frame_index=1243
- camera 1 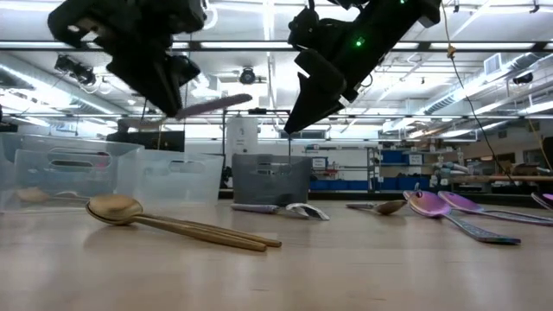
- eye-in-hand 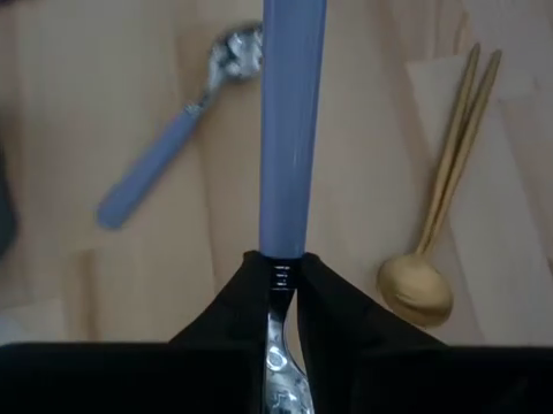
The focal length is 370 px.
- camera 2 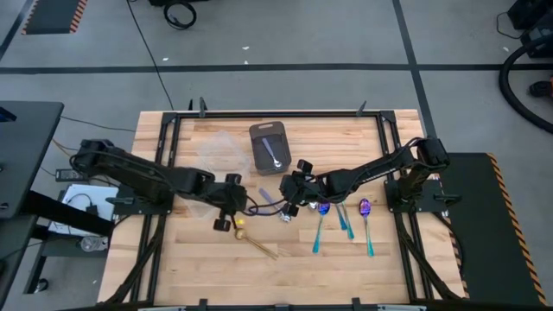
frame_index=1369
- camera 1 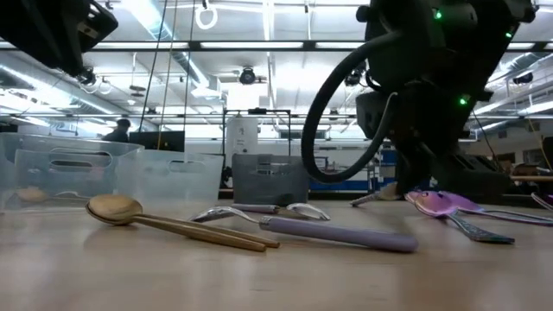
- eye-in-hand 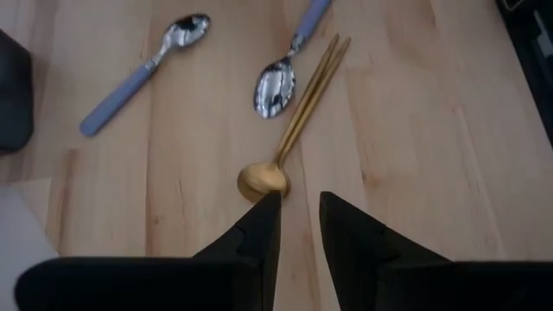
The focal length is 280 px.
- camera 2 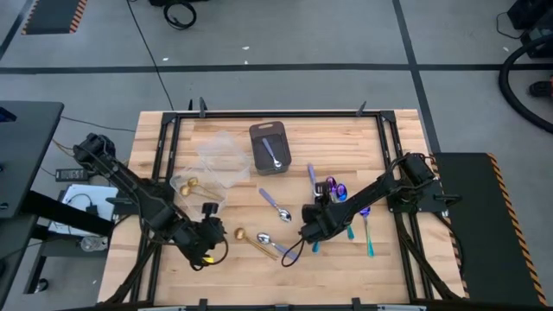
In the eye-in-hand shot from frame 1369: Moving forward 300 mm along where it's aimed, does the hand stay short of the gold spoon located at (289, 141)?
No
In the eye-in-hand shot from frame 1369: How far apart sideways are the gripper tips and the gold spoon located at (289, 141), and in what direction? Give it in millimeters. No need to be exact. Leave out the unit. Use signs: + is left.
1
